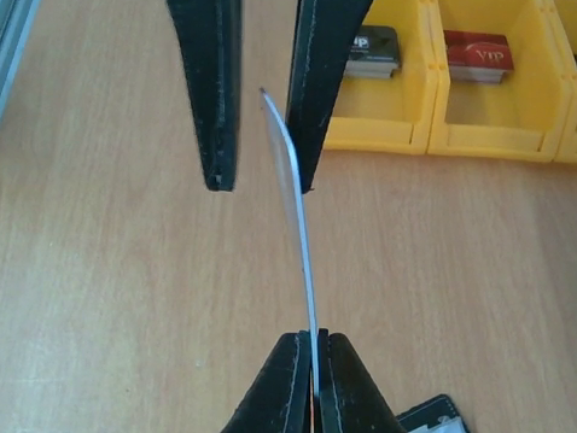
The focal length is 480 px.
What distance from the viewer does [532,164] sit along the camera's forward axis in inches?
17.94

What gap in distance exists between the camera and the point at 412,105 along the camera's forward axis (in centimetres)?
44.3

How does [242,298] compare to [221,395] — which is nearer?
[221,395]

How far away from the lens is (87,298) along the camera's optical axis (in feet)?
1.27

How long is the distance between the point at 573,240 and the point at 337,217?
0.715 feet

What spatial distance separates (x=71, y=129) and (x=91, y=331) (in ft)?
0.65

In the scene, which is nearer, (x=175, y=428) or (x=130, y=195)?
(x=175, y=428)

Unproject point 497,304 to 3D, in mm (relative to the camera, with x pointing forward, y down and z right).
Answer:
(393, 74, 176)

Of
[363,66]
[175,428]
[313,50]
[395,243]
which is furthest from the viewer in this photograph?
[363,66]

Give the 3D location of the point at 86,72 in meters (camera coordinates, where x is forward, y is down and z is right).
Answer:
(0.489, -0.148, -0.208)

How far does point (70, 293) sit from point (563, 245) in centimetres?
42.4

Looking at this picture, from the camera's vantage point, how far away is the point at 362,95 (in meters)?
0.48

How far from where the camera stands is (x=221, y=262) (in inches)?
15.87

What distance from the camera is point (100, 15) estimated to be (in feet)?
1.73

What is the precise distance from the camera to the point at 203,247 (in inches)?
16.07

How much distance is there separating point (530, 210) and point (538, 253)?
44 mm

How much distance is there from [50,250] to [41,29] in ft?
0.87

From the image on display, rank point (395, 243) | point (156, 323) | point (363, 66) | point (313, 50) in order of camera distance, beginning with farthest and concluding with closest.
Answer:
1. point (363, 66)
2. point (395, 243)
3. point (156, 323)
4. point (313, 50)

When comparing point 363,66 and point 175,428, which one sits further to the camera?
point 363,66

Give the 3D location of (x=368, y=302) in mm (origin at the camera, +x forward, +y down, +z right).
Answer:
(391, 70, 66)

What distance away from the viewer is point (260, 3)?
54.3cm

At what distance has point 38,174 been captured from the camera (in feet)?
1.43

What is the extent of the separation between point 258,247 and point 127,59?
0.842 feet
